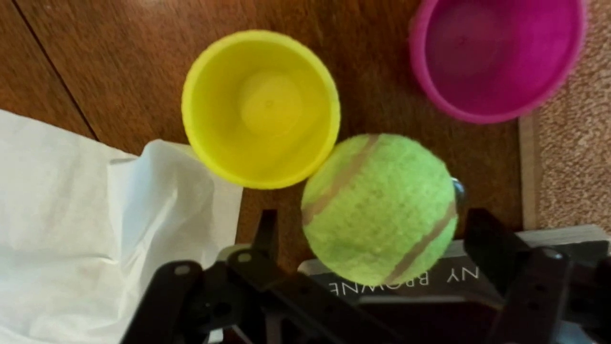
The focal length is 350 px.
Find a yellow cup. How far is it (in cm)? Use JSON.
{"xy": [269, 103], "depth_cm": 16.0}
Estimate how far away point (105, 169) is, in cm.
17.2
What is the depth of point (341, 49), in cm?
15.5
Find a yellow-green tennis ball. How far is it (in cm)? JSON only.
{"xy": [382, 209], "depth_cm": 12.0}
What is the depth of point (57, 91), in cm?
16.1
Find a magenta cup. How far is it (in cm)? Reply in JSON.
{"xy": [463, 42], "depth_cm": 15.2}
